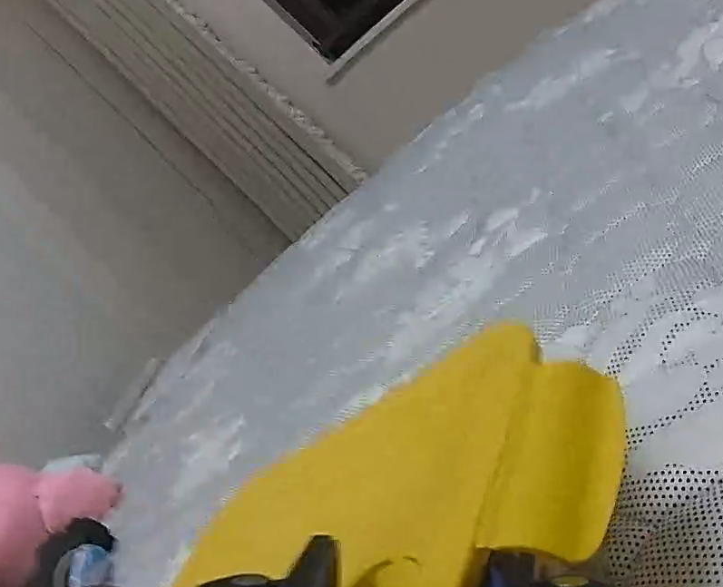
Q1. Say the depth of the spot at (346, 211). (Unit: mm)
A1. The spot at (346, 211) lies at roughly 1183 mm from the camera.

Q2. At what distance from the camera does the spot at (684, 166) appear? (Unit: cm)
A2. The z-distance from the camera to the spot at (684, 166) is 36.3 cm.

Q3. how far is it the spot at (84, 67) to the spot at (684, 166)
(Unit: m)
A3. Measured in 3D, the distance from the spot at (84, 67) to the spot at (684, 166) is 2.167 m.

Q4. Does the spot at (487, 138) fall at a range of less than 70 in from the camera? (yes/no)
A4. Yes

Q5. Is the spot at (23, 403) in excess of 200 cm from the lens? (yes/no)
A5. No

